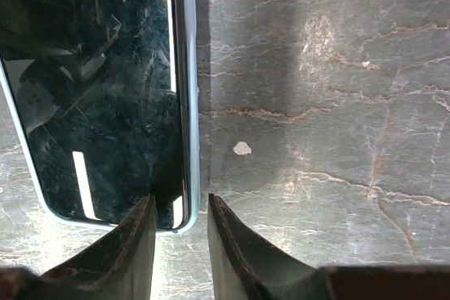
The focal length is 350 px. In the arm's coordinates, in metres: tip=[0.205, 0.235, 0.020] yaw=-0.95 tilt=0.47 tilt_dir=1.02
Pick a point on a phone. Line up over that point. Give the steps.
Phone: pixel (90, 26)
Spot straight below the gripper: (181, 203)
Gap right in the image ≈ -0.031 m
Gap up in the image ≈ 0.070 m
Image right, in the arm's axes = (cos(yaw), sin(yaw)) = (cos(-0.95), sin(-0.95)) = (0.582, -0.813)
Image up, in the arm's axes = (-sin(yaw), cos(yaw)) = (0.813, 0.582)
Move = gap right × image right + gap up × image up = -0.031 × (0.582, -0.813) + 0.070 × (0.813, 0.582) = (0.039, 0.066) m
Goal = tip + move = (0.205, 0.235) + (0.039, 0.066) = (0.244, 0.301) m
Length of the move = √(0.039² + 0.066²) = 0.077 m
Already lined up (within 0.02 m)? 0.077 ≥ 0.02, so no
